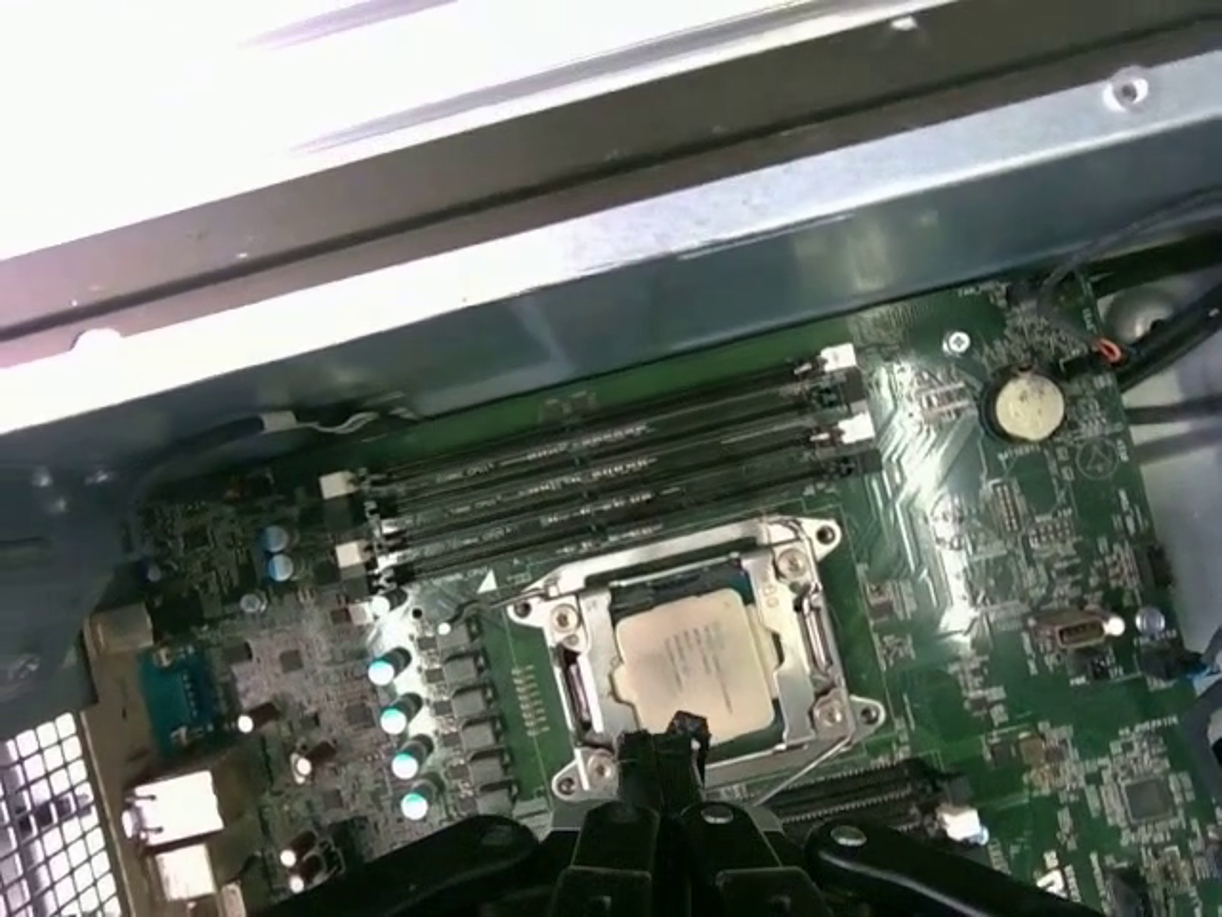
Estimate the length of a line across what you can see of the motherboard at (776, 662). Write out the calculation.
Physical span ~ 28.3 cm
Edge pixels: (254, 768), (1172, 583)
Apparent span = sqrt((1172 - 254)**2 + (768 - 583)**2) = 936 px
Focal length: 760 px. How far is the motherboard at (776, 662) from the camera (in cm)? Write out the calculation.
Distance from the camera = focal length * physical span / apparent span = 760 * 28.3 / 936 = 23.0 cm
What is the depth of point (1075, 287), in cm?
22.6
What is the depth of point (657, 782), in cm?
13.1
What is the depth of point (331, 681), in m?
0.24
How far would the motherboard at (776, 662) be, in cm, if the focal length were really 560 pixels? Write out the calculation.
Distance from the camera = focal length * physical span / apparent span = 560 * 28.3 / 936 = 16.9 cm
